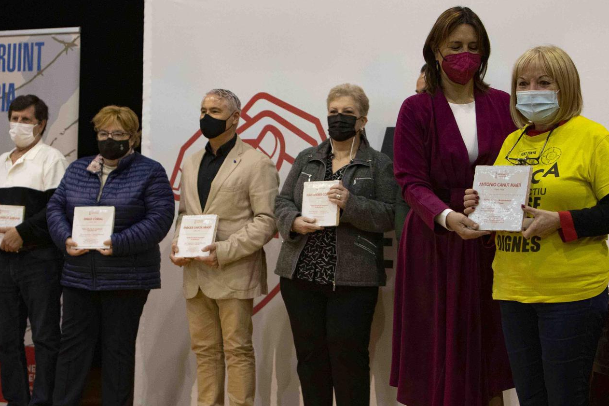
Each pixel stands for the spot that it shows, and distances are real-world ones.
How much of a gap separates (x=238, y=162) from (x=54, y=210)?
901 mm

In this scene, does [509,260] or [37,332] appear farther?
[37,332]

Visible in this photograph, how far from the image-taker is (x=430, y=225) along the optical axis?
2.98m

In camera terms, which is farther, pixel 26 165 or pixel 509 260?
pixel 26 165

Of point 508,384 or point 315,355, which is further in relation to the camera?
point 315,355

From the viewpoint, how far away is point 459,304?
300 centimetres

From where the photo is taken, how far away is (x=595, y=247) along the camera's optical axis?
9.35 feet

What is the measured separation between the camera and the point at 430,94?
124 inches

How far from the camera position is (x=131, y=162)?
4958 millimetres

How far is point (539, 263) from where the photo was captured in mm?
2821

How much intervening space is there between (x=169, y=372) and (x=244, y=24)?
1.74m

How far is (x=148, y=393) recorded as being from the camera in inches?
208

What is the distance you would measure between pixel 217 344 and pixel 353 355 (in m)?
0.71

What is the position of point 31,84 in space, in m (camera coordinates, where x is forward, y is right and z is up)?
(5.68, -1.47, 0.64)

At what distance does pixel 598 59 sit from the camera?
4436mm

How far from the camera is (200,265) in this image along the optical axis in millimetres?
4815

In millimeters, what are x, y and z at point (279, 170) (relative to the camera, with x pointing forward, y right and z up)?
(5075, -119, 157)

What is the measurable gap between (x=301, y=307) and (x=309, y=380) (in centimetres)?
32

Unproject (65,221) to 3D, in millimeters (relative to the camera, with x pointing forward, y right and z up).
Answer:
(4880, -1106, -87)

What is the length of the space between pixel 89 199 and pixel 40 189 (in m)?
0.42

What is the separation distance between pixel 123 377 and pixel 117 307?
0.33 metres
